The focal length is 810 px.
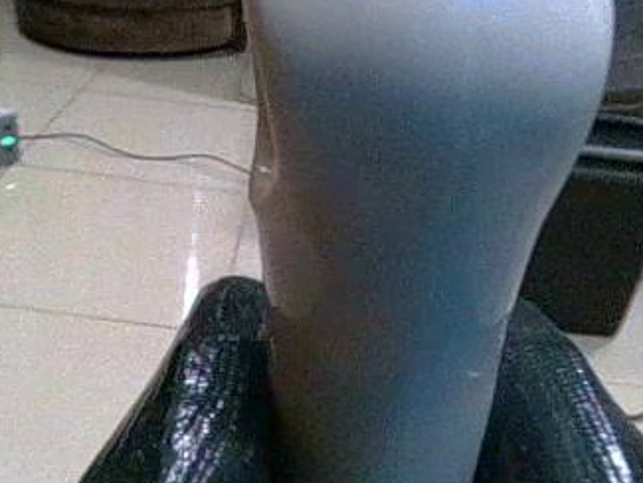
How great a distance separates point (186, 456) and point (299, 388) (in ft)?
0.035

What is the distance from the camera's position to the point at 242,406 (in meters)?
0.064

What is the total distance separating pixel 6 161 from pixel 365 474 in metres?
1.590

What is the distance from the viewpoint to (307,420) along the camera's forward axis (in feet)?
0.217

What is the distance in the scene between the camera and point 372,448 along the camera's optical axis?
2.53 inches

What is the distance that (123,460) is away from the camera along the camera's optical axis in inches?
2.41

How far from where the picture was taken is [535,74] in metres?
0.058

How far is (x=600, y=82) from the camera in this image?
6.2 centimetres

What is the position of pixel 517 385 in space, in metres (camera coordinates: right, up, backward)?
(0.017, -0.012, -0.069)

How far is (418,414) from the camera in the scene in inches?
2.46

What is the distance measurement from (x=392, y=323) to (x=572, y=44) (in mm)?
24

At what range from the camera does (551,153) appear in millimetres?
60

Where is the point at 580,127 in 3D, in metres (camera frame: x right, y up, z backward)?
(0.019, 0.009, -0.061)

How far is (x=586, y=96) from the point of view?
2.40 inches

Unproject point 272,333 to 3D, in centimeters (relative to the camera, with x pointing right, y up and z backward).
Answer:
(-0.4, -0.8, -6.7)
